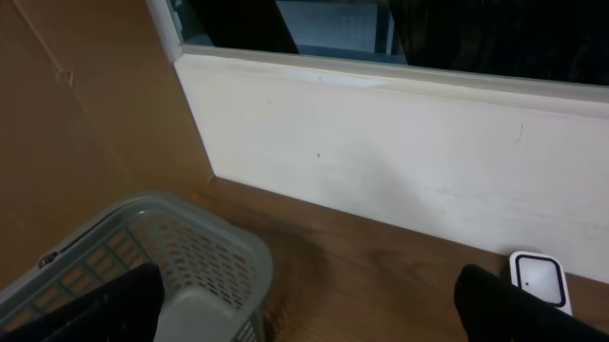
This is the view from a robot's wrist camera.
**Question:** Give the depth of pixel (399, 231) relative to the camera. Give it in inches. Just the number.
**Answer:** 30

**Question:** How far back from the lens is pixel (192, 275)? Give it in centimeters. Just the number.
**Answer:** 61

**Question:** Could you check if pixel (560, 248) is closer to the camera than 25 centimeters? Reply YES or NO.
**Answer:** NO

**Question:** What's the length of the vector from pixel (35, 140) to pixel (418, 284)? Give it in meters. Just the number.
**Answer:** 0.74

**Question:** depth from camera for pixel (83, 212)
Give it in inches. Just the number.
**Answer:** 23

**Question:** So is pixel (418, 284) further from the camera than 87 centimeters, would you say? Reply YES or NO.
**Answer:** NO

